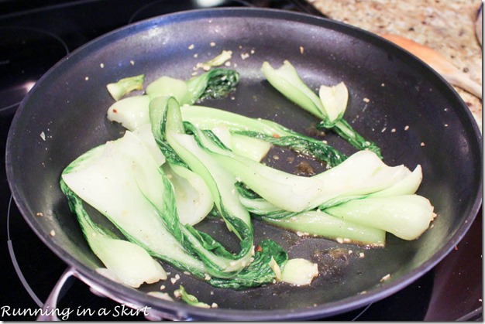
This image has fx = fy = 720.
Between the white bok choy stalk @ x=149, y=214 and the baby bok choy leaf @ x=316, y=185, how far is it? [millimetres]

97 mm.

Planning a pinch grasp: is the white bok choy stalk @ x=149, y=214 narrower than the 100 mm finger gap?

Yes.

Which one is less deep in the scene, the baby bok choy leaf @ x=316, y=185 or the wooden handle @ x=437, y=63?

The baby bok choy leaf.

